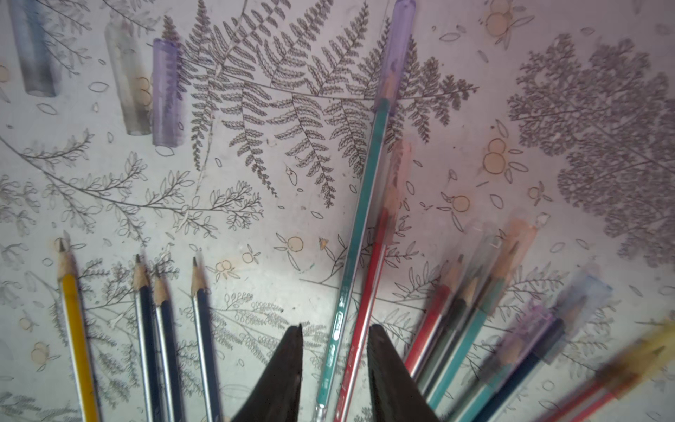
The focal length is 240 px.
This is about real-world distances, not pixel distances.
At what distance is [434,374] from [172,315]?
0.150m

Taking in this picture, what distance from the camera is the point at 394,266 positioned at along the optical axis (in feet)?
0.415

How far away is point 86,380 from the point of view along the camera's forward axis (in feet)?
0.459

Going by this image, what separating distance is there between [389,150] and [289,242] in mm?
69

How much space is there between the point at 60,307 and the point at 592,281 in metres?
0.293

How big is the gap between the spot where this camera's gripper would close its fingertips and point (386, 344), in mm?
23

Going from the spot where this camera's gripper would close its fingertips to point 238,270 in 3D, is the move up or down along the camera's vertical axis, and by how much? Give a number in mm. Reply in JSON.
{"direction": "up", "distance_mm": 18}

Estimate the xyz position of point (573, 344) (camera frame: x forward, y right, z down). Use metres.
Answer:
(0.127, 0.129, 0.069)

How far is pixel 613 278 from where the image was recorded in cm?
12.2

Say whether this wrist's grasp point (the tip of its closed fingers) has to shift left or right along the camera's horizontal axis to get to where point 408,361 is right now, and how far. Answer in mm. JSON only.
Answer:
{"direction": "right", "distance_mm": 40}

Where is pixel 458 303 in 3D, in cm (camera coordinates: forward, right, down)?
(12.1, 6.4, 4.6)

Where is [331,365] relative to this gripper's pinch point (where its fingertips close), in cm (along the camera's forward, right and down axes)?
(3.7, -0.2, 3.1)

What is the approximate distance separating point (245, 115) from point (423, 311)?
13.5 centimetres

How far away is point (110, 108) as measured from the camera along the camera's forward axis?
0.125 m

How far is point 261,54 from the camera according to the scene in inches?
4.65

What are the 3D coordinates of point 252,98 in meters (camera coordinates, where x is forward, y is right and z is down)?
(0.121, -0.041, -0.051)

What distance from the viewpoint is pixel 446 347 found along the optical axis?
12.5 cm

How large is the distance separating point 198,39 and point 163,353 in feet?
0.519

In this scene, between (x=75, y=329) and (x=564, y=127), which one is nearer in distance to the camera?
(x=564, y=127)

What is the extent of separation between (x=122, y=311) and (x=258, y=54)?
0.508 feet

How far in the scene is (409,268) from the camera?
0.415ft

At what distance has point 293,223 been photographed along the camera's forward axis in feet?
0.416

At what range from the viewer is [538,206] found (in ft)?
0.393
